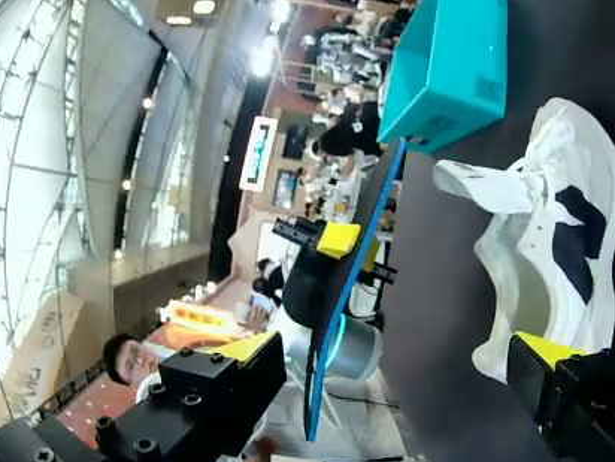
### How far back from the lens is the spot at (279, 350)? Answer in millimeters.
About 118mm

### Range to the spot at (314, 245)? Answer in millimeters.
About 308mm

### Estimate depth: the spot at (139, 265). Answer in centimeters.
About 560.5cm

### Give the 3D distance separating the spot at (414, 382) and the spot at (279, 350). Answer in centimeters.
About 62.4cm

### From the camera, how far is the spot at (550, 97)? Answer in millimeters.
About 287mm

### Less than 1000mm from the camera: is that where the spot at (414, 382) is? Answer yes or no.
Yes

